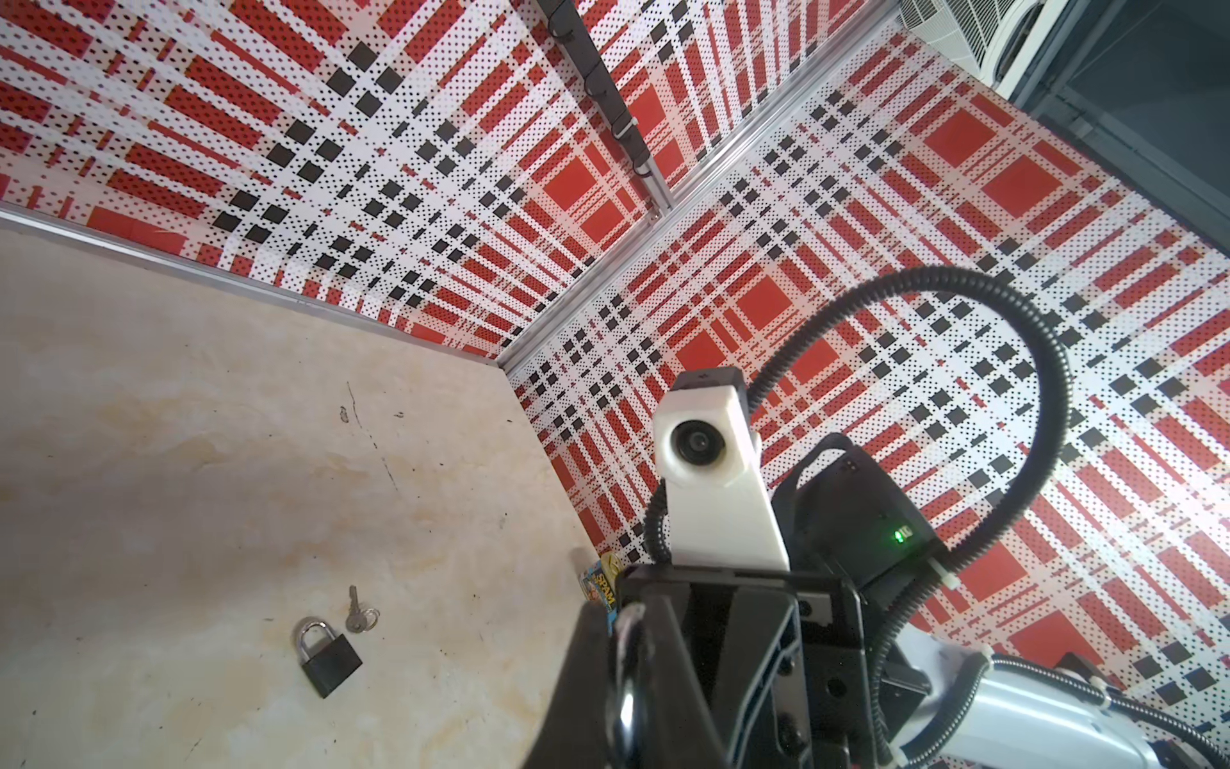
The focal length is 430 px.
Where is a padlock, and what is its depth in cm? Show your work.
Position in the image: (330, 666)
Opposite edges: (303, 623), (343, 681)
Size in the image = sqrt((343 - 303)**2 + (681 - 623)**2) = 70 px
Physical size ~ 5.3 cm
Distance from the camera = focal length * physical size / size in the image = 430 * 5.3 / 70 = 32.6 cm
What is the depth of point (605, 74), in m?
0.523
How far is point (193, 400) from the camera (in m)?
0.373
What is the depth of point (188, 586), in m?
0.298
